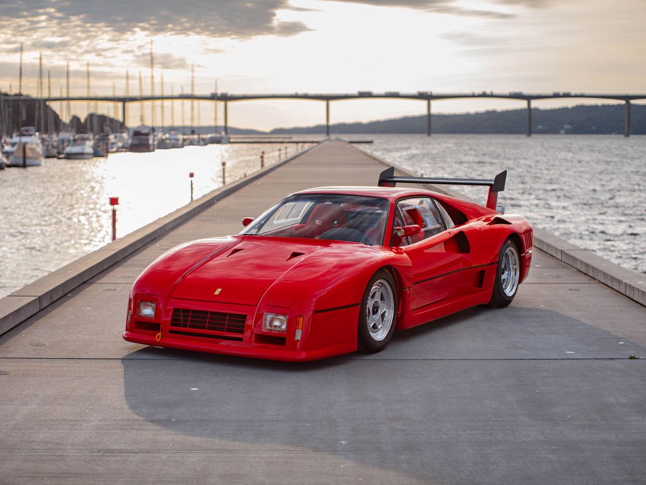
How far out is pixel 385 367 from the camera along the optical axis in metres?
6.56

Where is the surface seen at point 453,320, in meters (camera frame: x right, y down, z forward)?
(1.23, 0.74, 8.29)

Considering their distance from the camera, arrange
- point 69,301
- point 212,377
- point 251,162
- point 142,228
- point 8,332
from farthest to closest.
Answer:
point 251,162 → point 142,228 → point 69,301 → point 8,332 → point 212,377

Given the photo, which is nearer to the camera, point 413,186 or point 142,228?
point 142,228

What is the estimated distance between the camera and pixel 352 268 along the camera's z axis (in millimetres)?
6652

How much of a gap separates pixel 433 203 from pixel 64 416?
425cm

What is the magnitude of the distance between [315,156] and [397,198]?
56.0 meters

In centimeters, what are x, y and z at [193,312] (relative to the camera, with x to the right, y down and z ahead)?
(-97, 52, 654)

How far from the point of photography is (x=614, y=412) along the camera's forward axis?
17.9 feet

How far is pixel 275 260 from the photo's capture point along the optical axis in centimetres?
689

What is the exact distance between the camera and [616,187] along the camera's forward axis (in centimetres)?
4742

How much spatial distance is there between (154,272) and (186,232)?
8914 millimetres

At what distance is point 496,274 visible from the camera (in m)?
8.67

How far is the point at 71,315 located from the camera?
27.5 feet

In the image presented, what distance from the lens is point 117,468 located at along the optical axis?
4446mm

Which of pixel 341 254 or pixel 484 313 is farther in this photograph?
pixel 484 313

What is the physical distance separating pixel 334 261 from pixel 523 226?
129 inches

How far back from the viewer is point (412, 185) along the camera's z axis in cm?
2667

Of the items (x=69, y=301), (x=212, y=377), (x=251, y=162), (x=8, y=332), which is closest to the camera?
(x=212, y=377)

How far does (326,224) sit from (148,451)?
3358 millimetres

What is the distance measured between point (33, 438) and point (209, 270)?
2233 mm

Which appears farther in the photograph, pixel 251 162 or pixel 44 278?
pixel 251 162

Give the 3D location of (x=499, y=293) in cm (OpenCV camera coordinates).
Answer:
(176, 50, 877)
